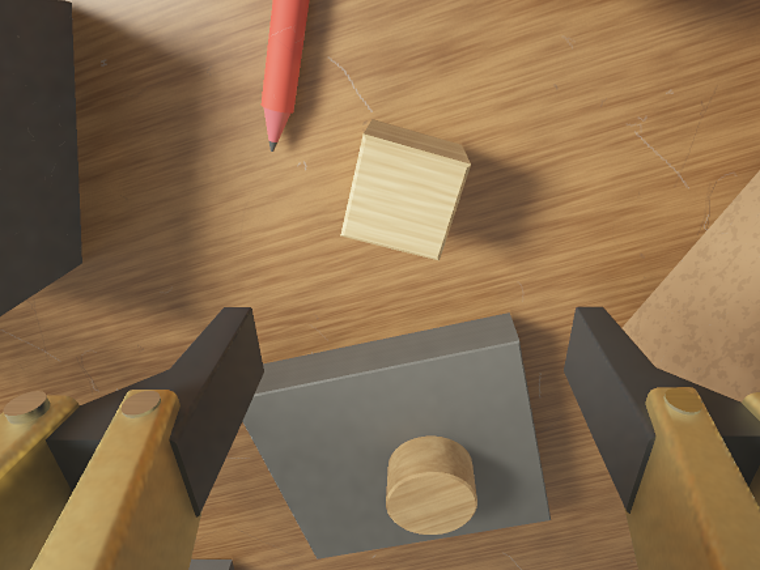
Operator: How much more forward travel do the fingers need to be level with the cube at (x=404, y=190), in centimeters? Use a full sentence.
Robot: The approach-axis offset between the TCP and the cube at (x=404, y=190) is 8.5 cm.
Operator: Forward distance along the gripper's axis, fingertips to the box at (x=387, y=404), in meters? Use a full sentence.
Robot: Only counting the approach direction, the box at (x=387, y=404) is forward of the fingertip plane by 0.094 m.
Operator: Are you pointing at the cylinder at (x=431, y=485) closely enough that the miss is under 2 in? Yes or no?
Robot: No
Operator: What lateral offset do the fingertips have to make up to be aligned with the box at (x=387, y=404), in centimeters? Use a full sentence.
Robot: Laterally, the box at (x=387, y=404) lies away from the gripper tips by 1.4 cm to the left.
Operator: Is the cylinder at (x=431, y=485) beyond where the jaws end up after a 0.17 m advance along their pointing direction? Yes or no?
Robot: No
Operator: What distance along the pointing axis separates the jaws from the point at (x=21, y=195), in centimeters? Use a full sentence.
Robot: The point at (x=21, y=195) lies ahead of the gripper tips, along the gripper axis, by 9.2 cm.
